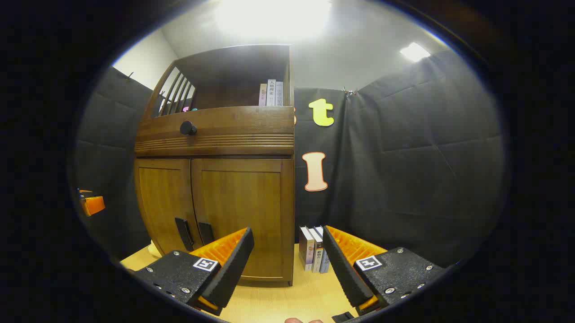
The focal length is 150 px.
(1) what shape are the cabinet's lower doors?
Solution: Rectangular
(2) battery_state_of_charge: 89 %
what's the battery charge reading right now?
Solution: The battery is at 89 %.
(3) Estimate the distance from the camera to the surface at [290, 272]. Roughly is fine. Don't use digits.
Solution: Three hundred forty-four millimetres.
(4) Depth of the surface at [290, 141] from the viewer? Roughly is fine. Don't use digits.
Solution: Three hundred thirty-nine millimetres.
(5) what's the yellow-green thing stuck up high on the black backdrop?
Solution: It's a cutout of the lowercase letter t.
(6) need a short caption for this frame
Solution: Gripper facing a wooden cabinet
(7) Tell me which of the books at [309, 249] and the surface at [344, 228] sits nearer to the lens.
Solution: The books at [309, 249].
